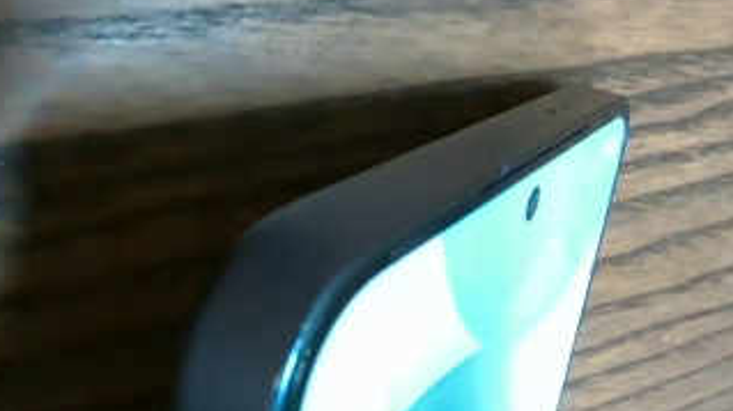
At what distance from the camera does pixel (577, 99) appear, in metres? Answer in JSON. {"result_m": 0.095}
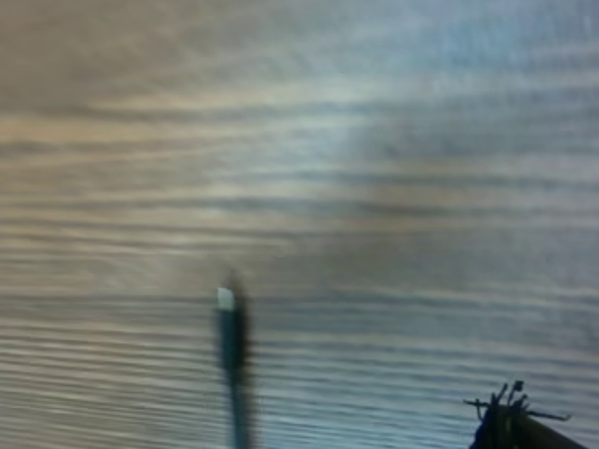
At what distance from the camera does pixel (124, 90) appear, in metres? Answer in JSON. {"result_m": 0.201}
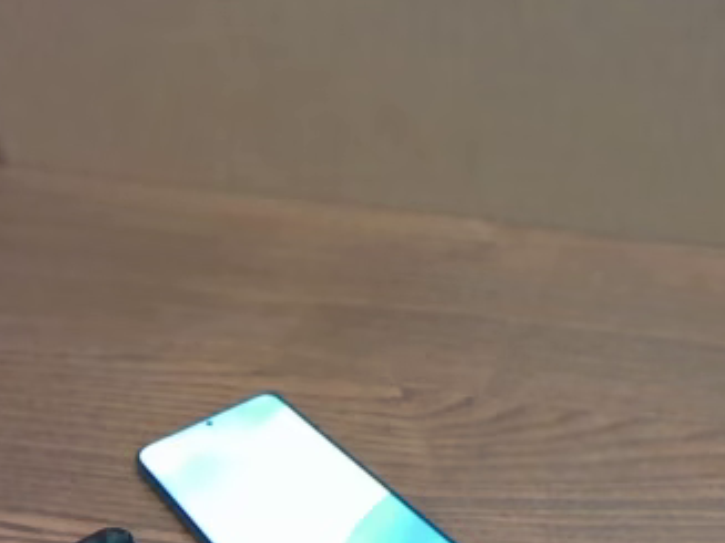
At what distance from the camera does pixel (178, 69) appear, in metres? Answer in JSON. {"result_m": 0.631}
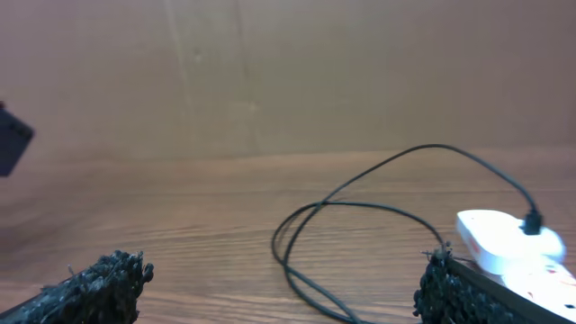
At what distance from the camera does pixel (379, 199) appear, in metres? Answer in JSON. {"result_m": 0.449}
